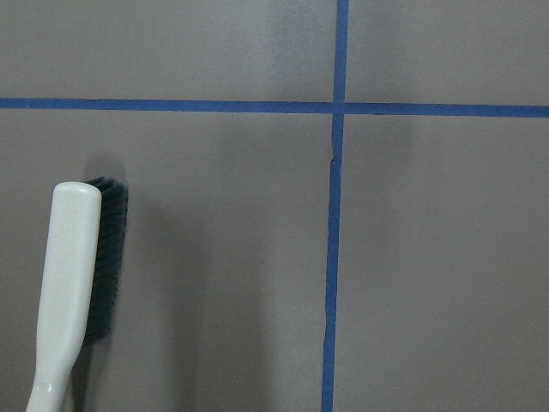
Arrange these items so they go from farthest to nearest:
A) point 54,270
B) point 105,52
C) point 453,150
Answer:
1. point 105,52
2. point 453,150
3. point 54,270

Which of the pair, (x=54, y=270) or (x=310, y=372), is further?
(x=310, y=372)

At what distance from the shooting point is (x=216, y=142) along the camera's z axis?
35.9 centimetres

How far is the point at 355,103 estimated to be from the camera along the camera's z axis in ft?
1.147

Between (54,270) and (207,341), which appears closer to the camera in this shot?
(54,270)

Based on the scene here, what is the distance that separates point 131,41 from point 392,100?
0.243m

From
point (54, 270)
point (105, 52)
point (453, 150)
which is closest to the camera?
point (54, 270)

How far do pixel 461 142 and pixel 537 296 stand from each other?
0.485ft

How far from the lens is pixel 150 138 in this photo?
0.363m

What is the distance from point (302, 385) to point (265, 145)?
21.8 cm

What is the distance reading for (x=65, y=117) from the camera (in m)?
0.369

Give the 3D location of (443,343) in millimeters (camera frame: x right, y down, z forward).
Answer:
(146, 121, 345)

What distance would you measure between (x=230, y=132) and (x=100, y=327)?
0.214 meters

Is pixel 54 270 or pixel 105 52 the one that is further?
pixel 105 52

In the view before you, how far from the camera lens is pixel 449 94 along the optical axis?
0.344 m

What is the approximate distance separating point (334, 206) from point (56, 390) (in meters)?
0.271

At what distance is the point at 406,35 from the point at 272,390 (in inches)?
13.21

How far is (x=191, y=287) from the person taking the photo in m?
0.362

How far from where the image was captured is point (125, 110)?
1.198 ft

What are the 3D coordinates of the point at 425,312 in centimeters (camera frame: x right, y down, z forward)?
(13.1, 9.4, 34.6)

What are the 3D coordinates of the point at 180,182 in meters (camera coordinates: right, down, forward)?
(-0.087, -0.020, 0.362)

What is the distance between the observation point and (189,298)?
14.25 inches

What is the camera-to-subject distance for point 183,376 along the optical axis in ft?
1.189
